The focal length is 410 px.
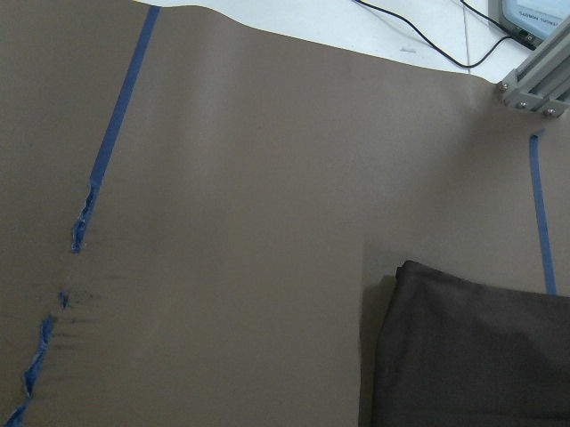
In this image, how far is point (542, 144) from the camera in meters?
0.43

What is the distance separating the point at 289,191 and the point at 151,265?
127 millimetres

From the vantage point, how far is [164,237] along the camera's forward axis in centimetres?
32.1

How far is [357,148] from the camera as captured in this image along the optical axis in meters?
0.39

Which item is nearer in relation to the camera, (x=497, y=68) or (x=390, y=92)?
(x=390, y=92)

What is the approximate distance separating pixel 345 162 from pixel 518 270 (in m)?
0.18

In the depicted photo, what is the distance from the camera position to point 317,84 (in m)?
0.41

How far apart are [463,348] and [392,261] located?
0.289ft

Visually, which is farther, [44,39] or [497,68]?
[497,68]

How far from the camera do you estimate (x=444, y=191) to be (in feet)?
1.27

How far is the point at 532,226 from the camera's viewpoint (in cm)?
39.1

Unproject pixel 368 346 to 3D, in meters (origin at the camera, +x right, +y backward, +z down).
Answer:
(0.064, -0.320, 0.101)

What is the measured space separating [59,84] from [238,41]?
0.17 meters

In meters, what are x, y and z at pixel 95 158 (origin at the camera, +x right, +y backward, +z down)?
(-0.153, -0.334, -0.046)

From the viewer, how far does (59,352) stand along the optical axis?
0.912ft

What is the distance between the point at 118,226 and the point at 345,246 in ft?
0.59

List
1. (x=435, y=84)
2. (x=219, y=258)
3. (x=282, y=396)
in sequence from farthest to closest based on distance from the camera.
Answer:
1. (x=435, y=84)
2. (x=219, y=258)
3. (x=282, y=396)

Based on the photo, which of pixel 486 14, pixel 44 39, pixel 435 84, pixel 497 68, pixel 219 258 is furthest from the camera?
pixel 486 14

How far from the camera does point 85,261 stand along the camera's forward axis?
0.30 meters

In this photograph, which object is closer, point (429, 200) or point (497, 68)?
point (429, 200)

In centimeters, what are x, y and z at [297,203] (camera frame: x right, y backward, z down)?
(1.1, -35.4, -1.1)

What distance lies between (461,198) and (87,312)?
1.081 feet

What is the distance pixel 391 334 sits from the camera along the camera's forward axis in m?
0.33
